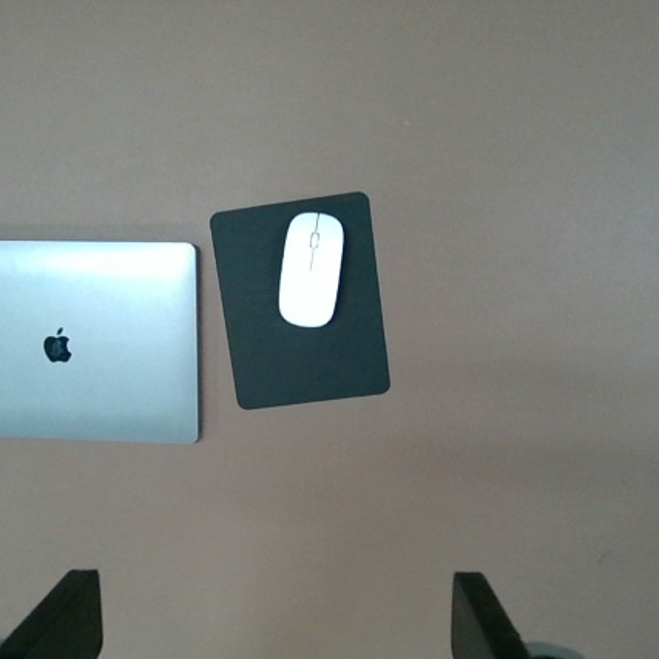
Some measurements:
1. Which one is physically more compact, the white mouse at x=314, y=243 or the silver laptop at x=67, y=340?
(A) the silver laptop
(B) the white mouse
B
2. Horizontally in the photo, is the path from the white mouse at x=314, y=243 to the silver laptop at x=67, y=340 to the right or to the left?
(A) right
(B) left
B
